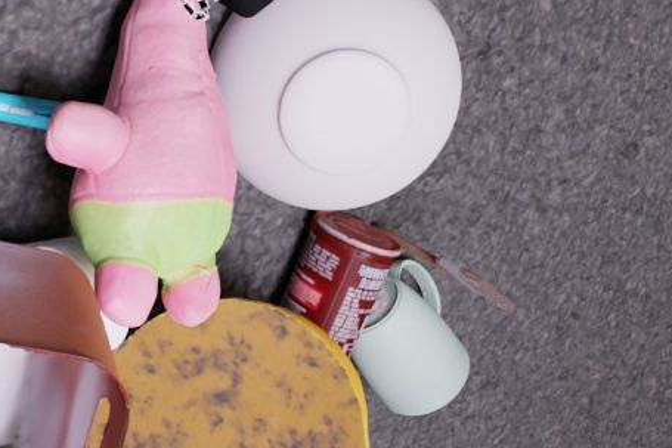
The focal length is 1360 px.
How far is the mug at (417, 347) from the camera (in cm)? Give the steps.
Opposite edges: (393, 265), (454, 399)
Physical span ≈ 12.3 cm
Span in pixels = √((454 - 393)² + (399 - 265)²) = 147 px
Depth = focal length · physical span / span in pixels = 1360 · 12.3 / 147 = 113.8 cm
